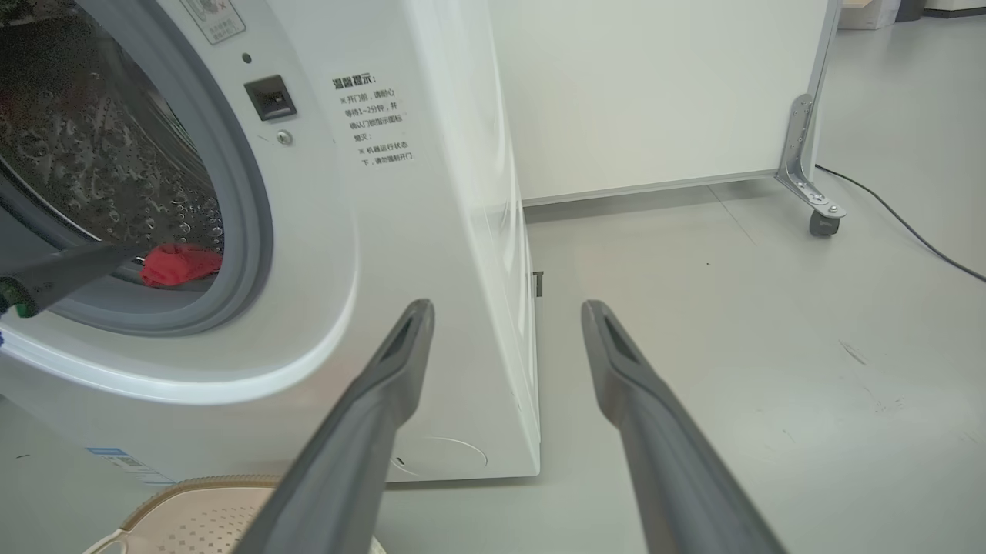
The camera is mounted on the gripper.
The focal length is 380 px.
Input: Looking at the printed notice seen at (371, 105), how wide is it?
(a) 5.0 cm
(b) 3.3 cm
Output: b
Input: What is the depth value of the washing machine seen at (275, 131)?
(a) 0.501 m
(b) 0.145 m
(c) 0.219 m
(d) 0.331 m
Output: c
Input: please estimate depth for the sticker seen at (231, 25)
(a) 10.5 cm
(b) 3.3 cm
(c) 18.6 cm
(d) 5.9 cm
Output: c
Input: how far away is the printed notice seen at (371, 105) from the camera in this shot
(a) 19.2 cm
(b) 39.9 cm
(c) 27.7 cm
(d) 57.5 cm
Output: a
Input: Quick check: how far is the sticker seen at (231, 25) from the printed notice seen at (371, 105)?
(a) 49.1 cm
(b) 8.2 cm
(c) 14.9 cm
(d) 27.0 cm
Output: b
